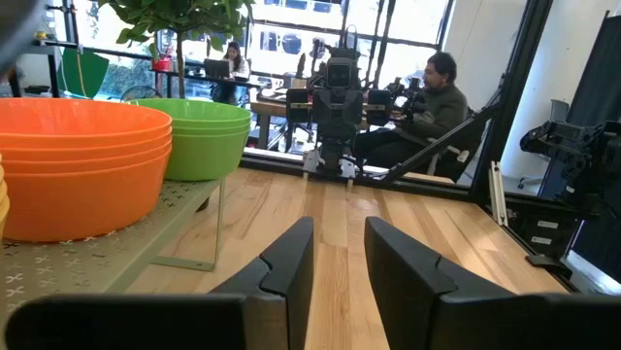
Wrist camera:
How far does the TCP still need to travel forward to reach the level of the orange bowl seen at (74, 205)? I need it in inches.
about 2.1 in
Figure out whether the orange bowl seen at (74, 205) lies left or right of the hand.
left
